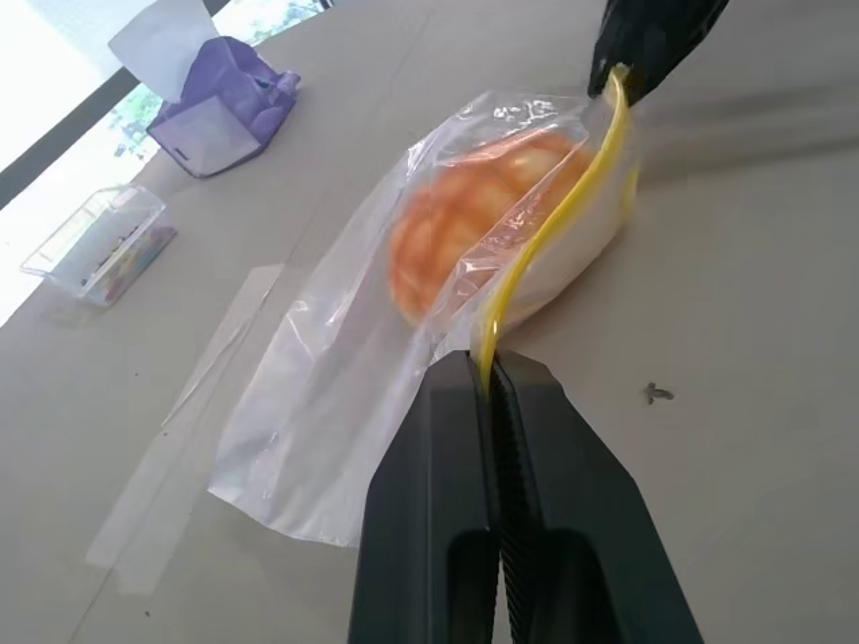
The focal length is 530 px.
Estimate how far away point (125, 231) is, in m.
0.45
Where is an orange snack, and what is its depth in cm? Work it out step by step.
Pixel: (451, 213)
Opposite edges: (389, 278), (568, 139)
Apparent span = sqrt((568 - 389)^2 + (278 - 139)^2) = 227 px
Actual span ≈ 8.8 cm
Depth = focal length * actual span / apparent span = 530 * 8.8 / 227 = 20.5 cm
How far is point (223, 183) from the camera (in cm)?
46.2
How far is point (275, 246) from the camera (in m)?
0.33
